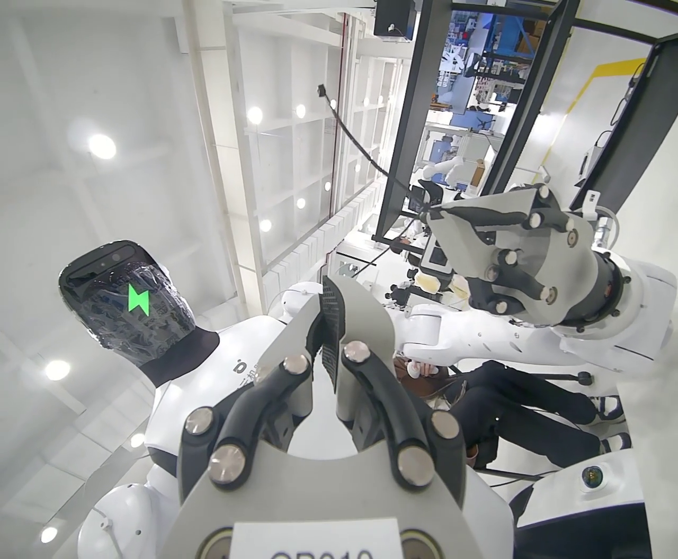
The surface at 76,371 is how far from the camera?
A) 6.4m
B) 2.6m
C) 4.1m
B
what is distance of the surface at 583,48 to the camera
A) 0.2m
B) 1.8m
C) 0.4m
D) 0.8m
B
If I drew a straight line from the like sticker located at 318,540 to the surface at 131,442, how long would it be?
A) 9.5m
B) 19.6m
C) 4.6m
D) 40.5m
C
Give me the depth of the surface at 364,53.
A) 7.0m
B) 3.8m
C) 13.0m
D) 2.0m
B
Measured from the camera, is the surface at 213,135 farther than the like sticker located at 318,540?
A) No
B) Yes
B
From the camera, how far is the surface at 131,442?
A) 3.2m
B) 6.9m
A
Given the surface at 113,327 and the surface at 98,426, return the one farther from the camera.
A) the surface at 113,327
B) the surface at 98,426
B
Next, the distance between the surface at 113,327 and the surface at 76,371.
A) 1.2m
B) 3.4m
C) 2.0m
B
